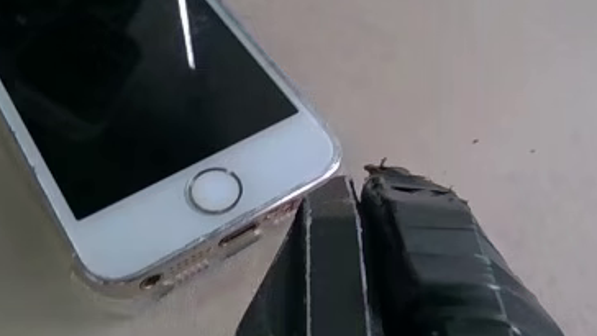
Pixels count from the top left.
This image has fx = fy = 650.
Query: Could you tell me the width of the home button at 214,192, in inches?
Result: The breadth of the home button at 214,192 is about 0.4 in.
